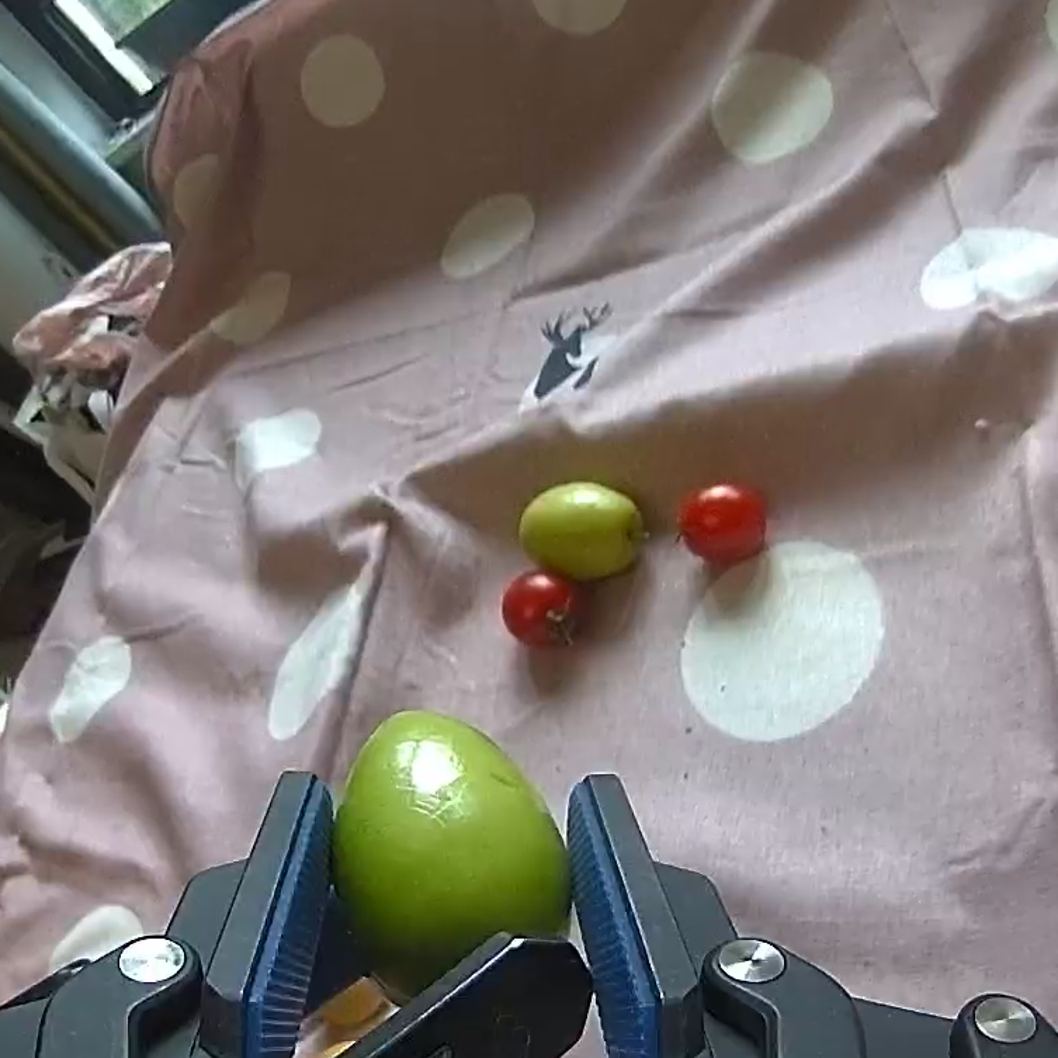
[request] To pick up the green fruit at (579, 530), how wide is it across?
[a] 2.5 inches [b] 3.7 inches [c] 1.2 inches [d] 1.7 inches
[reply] [d] 1.7 inches
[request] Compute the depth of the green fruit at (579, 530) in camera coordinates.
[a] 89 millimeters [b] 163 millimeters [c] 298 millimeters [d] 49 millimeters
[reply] [c] 298 millimeters
